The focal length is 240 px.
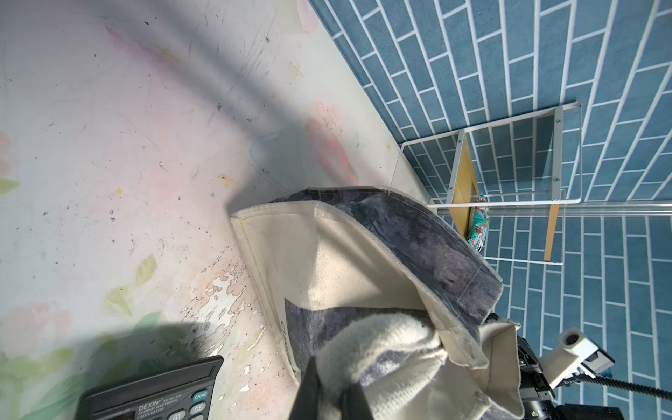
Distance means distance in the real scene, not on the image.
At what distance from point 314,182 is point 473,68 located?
383mm

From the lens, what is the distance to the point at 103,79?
222 millimetres

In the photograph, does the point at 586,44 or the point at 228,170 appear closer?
the point at 228,170

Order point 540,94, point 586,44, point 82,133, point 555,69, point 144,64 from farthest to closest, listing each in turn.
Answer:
1. point 540,94
2. point 555,69
3. point 586,44
4. point 144,64
5. point 82,133

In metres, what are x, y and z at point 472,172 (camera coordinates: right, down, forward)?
(0.398, -0.146, 0.642)

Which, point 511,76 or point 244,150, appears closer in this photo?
point 244,150

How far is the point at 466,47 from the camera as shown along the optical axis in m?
0.433

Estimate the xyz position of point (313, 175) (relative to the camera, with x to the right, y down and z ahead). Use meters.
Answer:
(-0.024, -0.090, 0.429)

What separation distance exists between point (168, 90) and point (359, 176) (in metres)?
0.372

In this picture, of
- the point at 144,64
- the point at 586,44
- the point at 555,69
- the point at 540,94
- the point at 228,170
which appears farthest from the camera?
the point at 540,94

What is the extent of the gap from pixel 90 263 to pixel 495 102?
730mm

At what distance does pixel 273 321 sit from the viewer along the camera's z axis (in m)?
0.364

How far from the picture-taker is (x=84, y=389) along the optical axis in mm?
220

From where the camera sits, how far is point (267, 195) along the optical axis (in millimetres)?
361

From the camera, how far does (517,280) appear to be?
799mm

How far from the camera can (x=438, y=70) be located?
0.487m

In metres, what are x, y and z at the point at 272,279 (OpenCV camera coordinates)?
(-0.067, 0.057, 0.288)

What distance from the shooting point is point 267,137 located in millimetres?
355

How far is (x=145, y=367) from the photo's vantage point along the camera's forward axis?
254mm

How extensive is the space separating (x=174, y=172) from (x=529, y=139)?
0.765 m

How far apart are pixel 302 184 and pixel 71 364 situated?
0.331 meters

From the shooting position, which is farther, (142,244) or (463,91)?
(463,91)

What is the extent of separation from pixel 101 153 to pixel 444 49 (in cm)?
55.1
